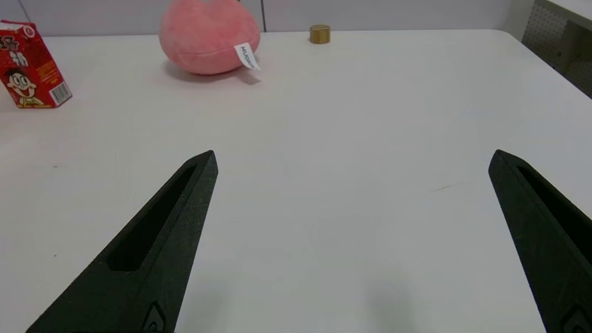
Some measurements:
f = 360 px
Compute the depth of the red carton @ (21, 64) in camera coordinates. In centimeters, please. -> 37.3cm
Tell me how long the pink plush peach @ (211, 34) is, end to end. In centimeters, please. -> 12.0cm
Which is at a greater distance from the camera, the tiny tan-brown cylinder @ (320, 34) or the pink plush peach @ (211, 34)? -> the tiny tan-brown cylinder
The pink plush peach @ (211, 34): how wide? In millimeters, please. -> 85mm
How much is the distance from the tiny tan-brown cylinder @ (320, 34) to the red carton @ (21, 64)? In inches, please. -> 14.5in
